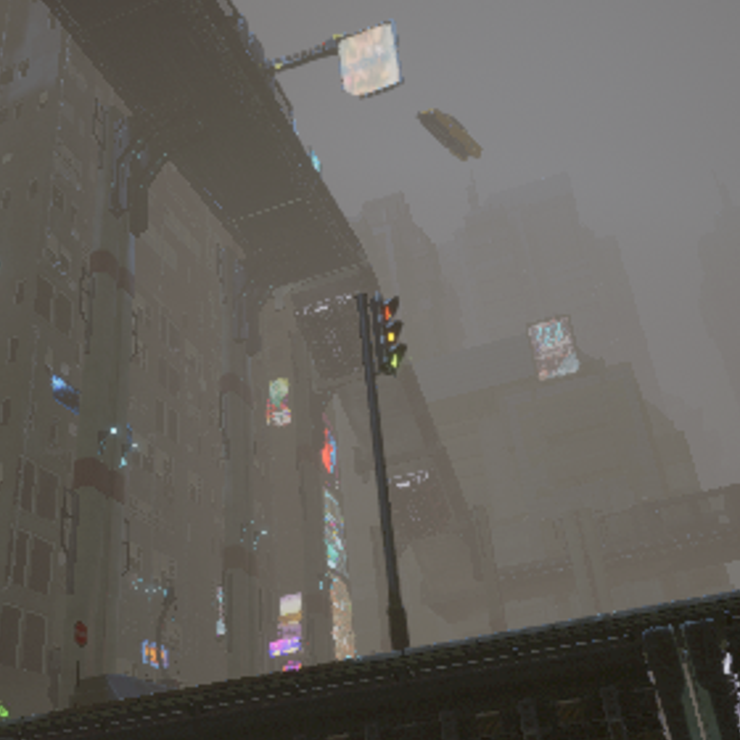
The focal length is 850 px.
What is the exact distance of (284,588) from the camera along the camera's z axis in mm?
60359

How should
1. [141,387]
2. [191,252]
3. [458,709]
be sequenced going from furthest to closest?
[191,252]
[141,387]
[458,709]

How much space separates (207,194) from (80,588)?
839 inches

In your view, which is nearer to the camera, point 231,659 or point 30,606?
point 30,606

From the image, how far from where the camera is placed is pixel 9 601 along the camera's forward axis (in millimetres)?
30683

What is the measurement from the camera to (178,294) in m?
56.1

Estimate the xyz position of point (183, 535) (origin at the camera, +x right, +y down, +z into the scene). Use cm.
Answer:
(-1021, 917, 4601)

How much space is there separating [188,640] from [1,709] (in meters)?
14.6

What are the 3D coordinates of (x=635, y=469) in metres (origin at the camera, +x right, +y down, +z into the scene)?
(23.97, 9.14, 75.80)

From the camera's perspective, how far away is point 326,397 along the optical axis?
52084mm

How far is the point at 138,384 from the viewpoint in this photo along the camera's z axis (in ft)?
154

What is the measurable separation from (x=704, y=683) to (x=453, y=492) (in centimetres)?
4438

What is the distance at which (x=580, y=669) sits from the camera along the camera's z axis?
44.0ft

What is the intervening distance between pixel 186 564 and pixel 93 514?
18.0m

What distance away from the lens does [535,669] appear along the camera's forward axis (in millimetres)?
13598

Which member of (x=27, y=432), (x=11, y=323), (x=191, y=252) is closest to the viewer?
(x=27, y=432)

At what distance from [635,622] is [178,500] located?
3738 cm

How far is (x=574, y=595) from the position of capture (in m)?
68.8

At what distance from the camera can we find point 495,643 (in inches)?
550

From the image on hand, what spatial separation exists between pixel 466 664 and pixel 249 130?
29566mm

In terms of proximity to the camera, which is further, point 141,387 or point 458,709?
point 141,387

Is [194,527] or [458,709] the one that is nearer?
[458,709]

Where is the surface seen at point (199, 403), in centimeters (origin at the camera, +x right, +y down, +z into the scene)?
(-1081, 224, 5371)
